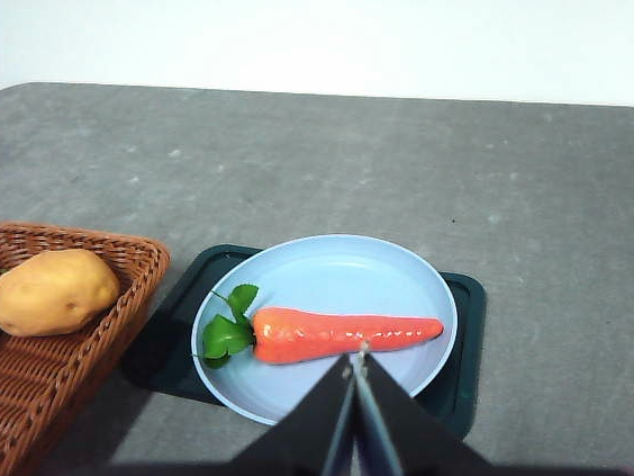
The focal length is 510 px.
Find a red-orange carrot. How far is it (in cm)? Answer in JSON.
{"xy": [290, 334], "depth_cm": 35.4}
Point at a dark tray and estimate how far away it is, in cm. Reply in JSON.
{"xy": [157, 362], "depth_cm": 39.1}
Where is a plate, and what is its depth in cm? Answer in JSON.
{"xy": [344, 275], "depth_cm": 44.2}
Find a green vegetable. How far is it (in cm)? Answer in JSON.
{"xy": [225, 337], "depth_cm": 36.2}
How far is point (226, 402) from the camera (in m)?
0.326
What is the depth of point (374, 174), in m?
0.591
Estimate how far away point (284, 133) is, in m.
0.686
